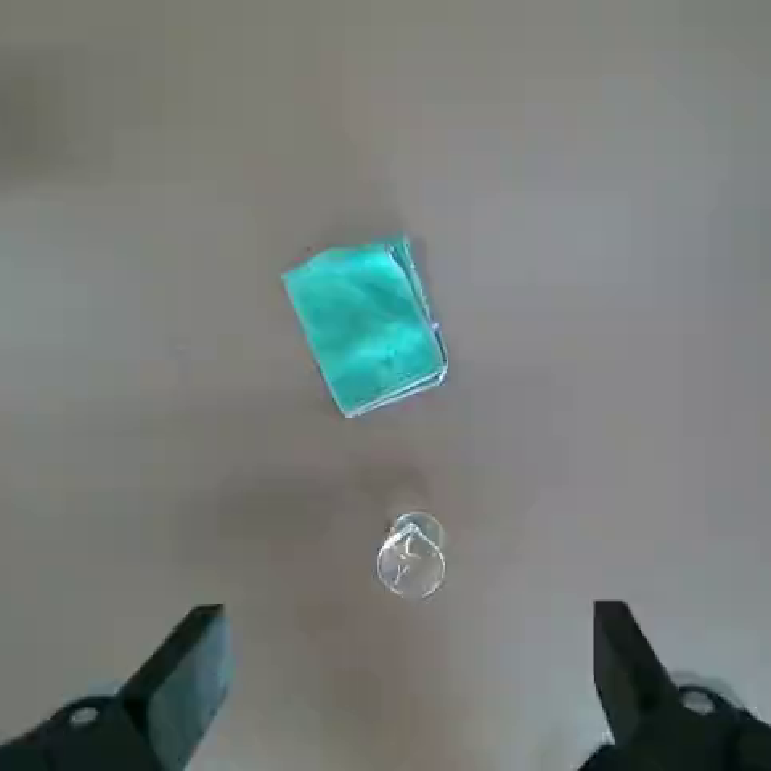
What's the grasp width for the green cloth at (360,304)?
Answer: Approx. 11.6 cm.
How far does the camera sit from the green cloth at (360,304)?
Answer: Approx. 56.9 cm.
